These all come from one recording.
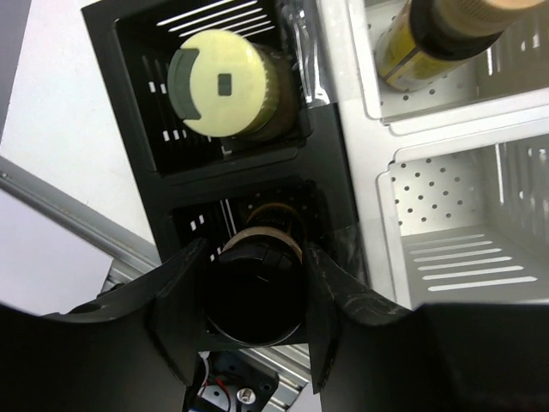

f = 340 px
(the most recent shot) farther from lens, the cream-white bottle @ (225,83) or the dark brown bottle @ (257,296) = The cream-white bottle
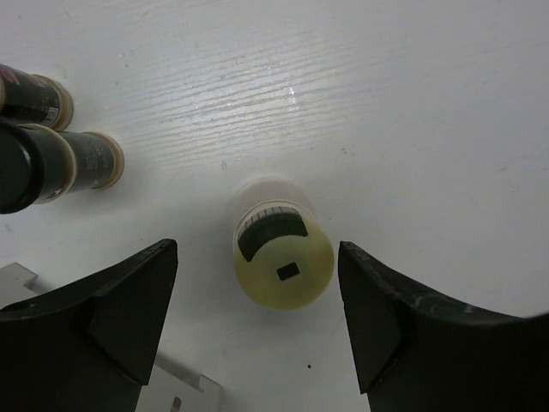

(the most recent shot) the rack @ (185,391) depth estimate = 0.248 metres
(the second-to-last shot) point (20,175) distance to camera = 0.353 metres
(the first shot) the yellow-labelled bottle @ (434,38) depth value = 0.127 metres
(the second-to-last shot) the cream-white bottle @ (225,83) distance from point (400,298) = 0.132 metres
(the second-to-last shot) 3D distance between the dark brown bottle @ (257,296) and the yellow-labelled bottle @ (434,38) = 0.118 metres
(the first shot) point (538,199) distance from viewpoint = 0.182 metres
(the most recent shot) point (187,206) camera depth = 0.255 metres
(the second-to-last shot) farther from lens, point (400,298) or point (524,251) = Point (524,251)
